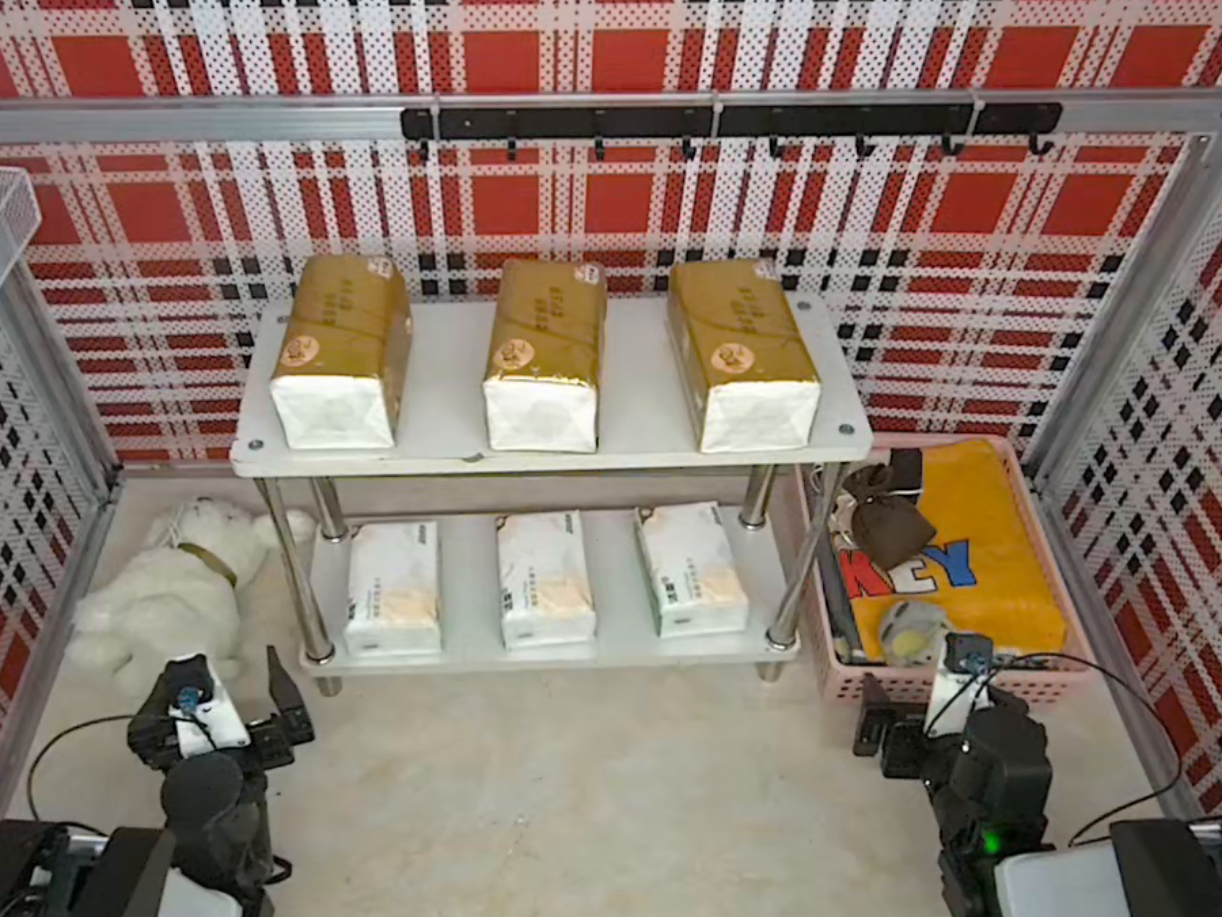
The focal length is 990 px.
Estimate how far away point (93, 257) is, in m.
1.06
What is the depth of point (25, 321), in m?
1.07
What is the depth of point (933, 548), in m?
1.06
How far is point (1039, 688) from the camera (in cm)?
97.6
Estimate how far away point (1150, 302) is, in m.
1.05
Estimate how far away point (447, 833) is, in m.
0.94
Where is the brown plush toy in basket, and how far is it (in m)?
(890, 529), 1.044 m
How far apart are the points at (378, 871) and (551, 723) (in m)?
0.23
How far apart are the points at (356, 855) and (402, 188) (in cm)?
65.0
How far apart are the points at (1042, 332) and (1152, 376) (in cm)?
12.4
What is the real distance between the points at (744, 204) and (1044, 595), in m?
0.50
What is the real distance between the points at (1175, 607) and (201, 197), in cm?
108.8
